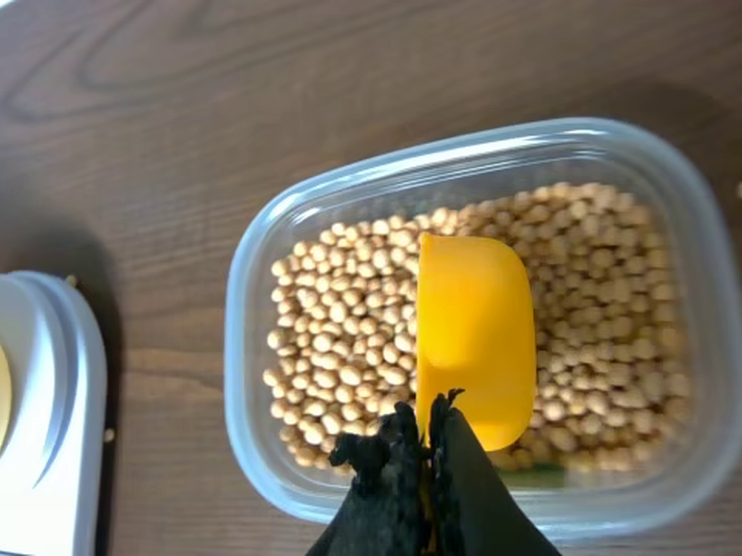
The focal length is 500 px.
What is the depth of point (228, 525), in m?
0.25
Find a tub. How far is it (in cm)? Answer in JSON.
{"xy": [255, 278], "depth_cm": 18.8}
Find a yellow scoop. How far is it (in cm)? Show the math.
Location: (473, 334)
Edges: (416, 342), (535, 342)
Size in the image = 535 - 416 = 119 px
Actual size ≈ 3.0 cm
Distance from the camera = focal length * actual size / size in the image = 500 * 3.0 / 119 = 12.6 cm
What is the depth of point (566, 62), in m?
0.23
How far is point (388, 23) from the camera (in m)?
0.27
